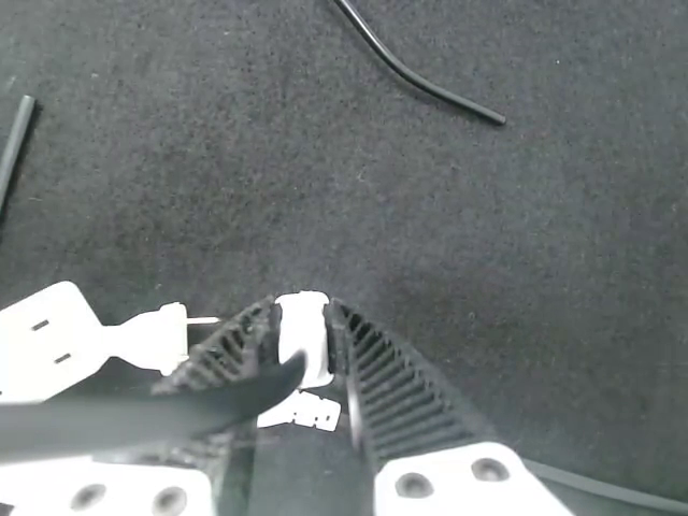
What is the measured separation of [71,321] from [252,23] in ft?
0.44

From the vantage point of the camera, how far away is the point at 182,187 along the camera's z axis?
18.6cm

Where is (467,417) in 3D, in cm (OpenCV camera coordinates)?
(2.4, 3.1, 9.1)

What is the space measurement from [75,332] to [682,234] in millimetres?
224

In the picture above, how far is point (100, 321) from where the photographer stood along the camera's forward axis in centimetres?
17.7

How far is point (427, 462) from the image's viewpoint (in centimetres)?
8.0

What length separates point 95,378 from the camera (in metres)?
0.17

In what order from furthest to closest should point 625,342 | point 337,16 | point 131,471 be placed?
point 337,16 > point 625,342 > point 131,471

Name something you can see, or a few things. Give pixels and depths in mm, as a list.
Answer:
- small white two-prong plug (303, 343): 127 mm
- white plastic outlet socket (47, 341): 168 mm

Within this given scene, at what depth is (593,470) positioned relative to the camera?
171 millimetres

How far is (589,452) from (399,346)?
0.11 m

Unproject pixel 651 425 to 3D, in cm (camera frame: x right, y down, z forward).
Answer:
(11.1, 6.2, 17.3)

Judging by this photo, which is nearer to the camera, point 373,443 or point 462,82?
point 373,443

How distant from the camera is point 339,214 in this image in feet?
0.61

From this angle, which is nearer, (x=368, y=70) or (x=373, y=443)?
(x=373, y=443)

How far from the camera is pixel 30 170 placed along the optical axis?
0.611ft

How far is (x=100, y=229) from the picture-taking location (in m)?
0.18
